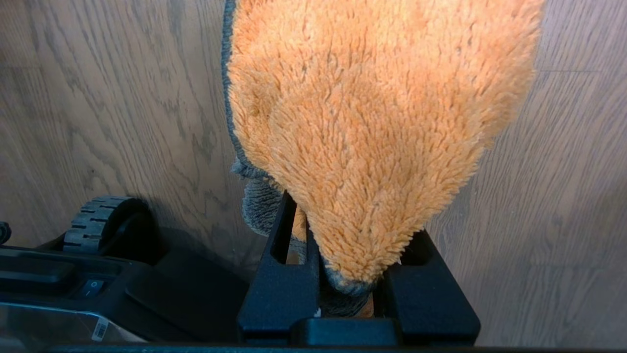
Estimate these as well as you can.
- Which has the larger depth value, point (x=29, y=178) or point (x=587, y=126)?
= point (x=29, y=178)
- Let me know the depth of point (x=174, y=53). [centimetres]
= 42.3
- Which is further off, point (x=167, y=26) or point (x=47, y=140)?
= point (x=47, y=140)
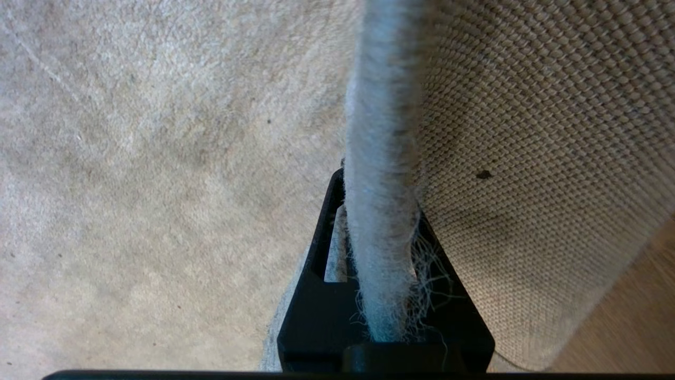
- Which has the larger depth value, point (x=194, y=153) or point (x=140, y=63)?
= point (x=194, y=153)
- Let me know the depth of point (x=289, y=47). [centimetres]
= 19.8
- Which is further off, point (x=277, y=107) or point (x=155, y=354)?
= point (x=155, y=354)
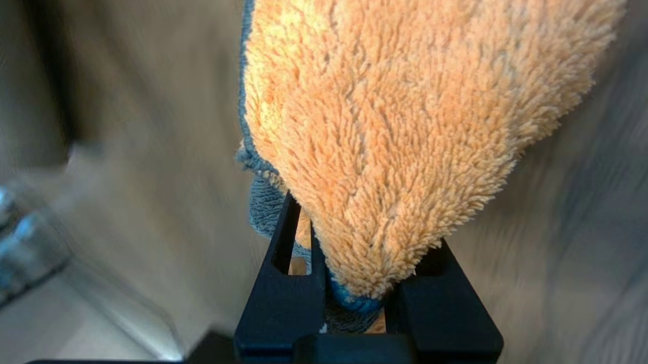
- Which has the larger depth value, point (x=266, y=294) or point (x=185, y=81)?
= point (x=185, y=81)
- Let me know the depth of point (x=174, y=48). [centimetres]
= 20.9
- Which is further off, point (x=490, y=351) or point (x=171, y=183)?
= point (x=171, y=183)
